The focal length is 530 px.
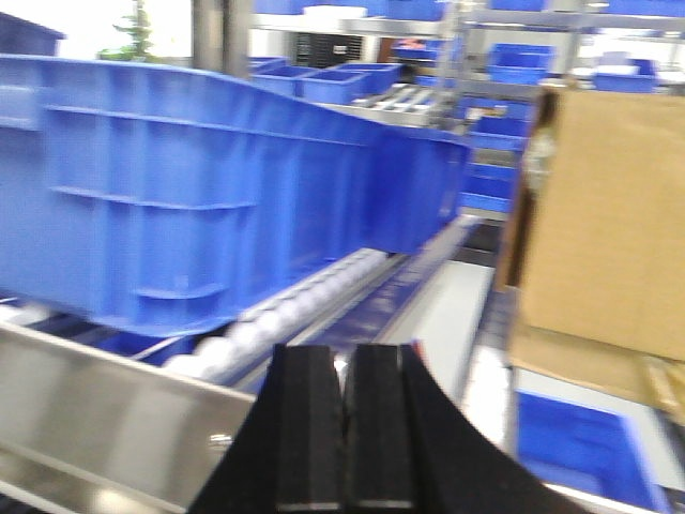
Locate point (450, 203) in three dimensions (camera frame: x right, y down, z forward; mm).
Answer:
(180, -53, 894)

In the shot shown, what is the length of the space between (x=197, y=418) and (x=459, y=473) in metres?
0.209

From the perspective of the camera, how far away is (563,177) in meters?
0.352

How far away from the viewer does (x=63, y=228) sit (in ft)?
1.154

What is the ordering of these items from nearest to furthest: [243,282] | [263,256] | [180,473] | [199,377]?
[180,473], [199,377], [243,282], [263,256]

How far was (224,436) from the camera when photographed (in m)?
0.253

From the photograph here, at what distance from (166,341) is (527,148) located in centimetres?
29.7

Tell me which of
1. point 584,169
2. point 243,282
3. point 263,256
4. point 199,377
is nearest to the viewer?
point 199,377

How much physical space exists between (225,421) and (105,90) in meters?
0.203

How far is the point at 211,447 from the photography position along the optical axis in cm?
25.4

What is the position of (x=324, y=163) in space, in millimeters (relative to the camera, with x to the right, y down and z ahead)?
(-18, -70, 515)

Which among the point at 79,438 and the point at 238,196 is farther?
the point at 238,196

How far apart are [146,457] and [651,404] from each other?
0.310 meters

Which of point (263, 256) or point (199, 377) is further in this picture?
point (263, 256)

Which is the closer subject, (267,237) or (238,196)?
(238,196)

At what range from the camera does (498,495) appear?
68 millimetres

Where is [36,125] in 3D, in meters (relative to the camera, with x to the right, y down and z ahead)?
(-0.185, -0.066, 0.324)

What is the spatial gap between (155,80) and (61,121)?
0.249ft

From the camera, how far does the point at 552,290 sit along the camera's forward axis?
359 millimetres

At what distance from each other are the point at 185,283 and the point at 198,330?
0.033 m

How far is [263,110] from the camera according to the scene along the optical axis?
37.1cm

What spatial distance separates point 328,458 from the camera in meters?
0.078

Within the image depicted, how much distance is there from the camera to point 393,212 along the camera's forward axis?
71.4cm
